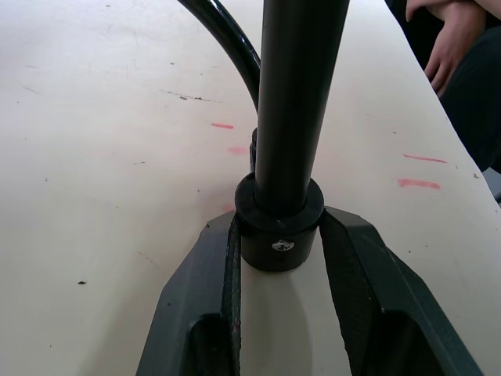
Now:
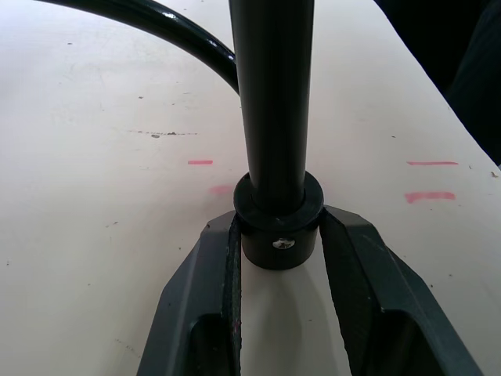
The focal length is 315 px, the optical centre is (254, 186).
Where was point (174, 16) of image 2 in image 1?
moved
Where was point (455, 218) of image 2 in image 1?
[437, 204]
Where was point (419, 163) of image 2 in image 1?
[413, 156]
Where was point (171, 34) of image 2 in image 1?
moved
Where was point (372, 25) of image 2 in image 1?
[388, 37]
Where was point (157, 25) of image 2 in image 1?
moved
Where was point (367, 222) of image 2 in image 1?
on the gripper
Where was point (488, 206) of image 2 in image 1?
[466, 199]
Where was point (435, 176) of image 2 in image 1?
[425, 169]
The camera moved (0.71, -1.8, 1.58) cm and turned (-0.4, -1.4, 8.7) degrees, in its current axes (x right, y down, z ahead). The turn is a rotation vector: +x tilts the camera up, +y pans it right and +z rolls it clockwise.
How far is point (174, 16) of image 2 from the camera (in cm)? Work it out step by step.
Same point in image 1: it moved, so can't triangulate
Estimated depth ≈ 7.8 cm
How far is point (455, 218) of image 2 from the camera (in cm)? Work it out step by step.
Same point in image 1: (437, 204)
Lens distortion: small
With the camera's turn undone = (437, 204) rotated by (0.4, 1.4, -8.7) degrees = (448, 173)
Disparity in y = 173 − 218 = -45 px
Pixels from centre = 173 − 186 = -13 px
Depth = (focal length × move down − pixels from centre × move ahead) / disparity = (315 × (-1.8) − (-13) × 1.58) / (-45) = (-567 − (-20.54)) / (-45) = -546.46 / (-45) = 12.1 cm
